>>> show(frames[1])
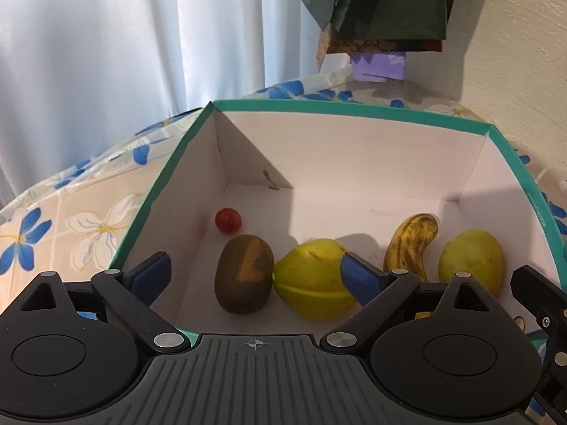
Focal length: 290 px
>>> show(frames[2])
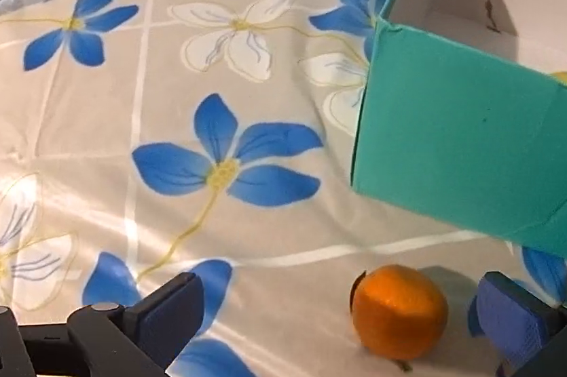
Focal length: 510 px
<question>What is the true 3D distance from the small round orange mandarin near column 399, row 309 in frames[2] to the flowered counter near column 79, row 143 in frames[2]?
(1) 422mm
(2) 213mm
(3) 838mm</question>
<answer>(2)</answer>
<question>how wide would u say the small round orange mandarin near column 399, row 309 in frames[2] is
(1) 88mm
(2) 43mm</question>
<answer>(2)</answer>
